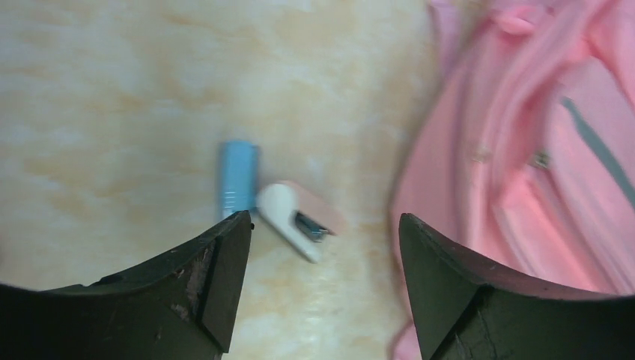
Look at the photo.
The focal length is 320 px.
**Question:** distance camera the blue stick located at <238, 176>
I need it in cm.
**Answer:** ~22.4 centimetres

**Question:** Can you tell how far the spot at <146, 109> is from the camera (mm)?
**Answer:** ~219 millimetres

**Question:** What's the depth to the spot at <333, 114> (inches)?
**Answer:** ~10.8 inches

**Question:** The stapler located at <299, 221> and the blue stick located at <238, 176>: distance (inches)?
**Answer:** ~2.1 inches

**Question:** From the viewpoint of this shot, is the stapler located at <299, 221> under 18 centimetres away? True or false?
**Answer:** False

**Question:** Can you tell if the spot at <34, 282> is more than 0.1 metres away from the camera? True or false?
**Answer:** True

